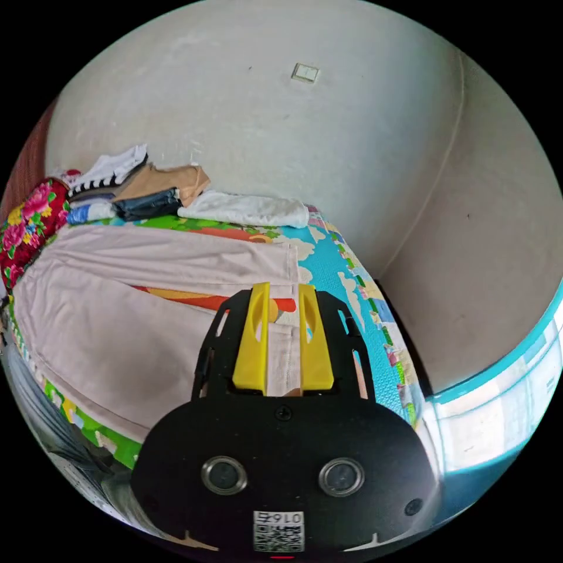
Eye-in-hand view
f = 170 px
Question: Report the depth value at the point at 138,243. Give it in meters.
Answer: 0.408 meters.

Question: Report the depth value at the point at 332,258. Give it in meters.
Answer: 0.595 meters.

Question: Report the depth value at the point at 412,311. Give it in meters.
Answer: 1.342 meters.

